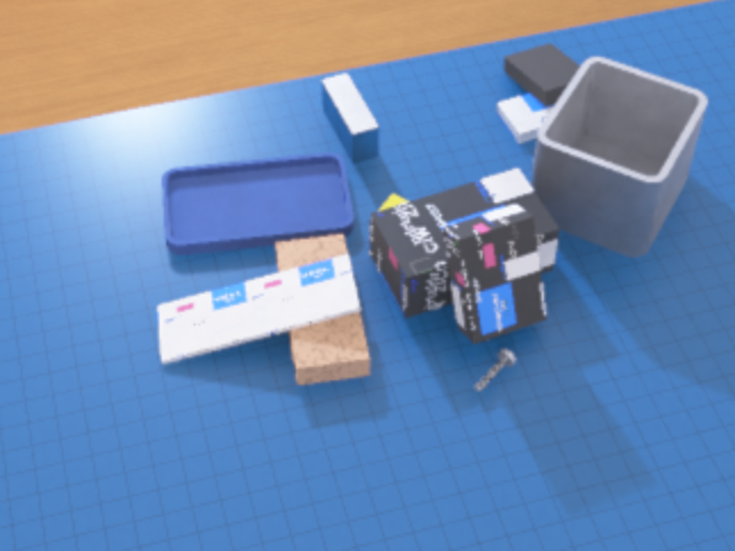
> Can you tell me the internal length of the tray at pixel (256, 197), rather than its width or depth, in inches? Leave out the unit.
6
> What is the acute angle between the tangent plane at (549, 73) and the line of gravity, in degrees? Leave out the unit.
75
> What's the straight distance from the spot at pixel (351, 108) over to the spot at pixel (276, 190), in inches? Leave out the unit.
4
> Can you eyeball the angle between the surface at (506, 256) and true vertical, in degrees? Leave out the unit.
27
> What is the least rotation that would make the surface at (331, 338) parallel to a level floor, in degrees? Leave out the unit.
0
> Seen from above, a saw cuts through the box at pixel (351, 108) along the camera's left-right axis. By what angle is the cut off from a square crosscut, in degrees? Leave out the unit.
22
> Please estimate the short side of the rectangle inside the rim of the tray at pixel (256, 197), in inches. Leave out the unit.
3
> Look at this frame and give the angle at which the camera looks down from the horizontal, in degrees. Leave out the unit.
50
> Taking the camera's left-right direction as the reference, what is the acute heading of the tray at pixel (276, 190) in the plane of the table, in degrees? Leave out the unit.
8
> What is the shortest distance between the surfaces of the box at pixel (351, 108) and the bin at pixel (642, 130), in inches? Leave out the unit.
6
